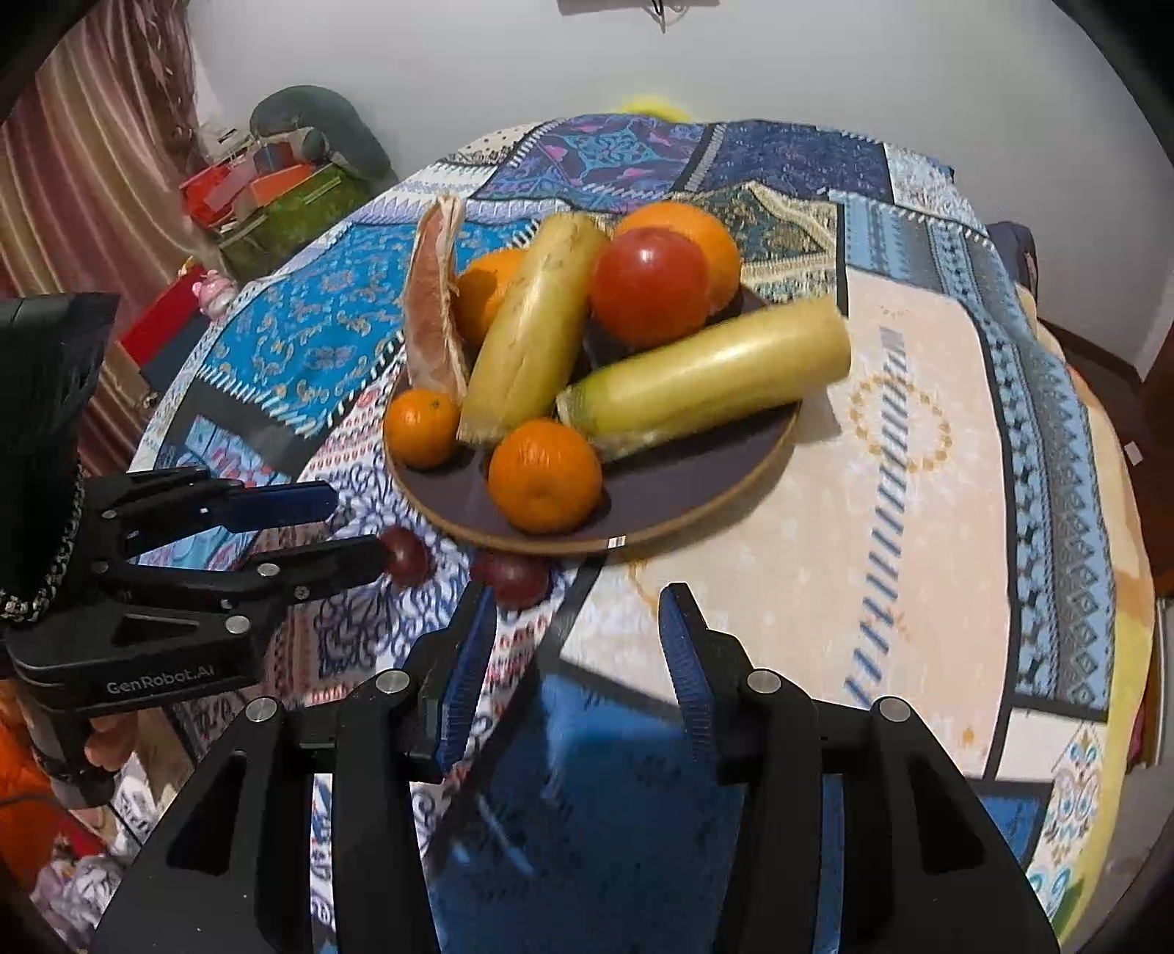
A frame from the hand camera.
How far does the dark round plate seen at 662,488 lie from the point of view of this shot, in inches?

6.2 in

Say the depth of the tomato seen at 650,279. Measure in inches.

5.7 in

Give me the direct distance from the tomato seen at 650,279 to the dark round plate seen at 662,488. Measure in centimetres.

7.4 cm

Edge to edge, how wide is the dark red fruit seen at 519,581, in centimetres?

1.9 cm

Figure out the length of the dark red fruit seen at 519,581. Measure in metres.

0.027 m

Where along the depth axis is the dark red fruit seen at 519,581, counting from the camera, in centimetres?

14.8 cm

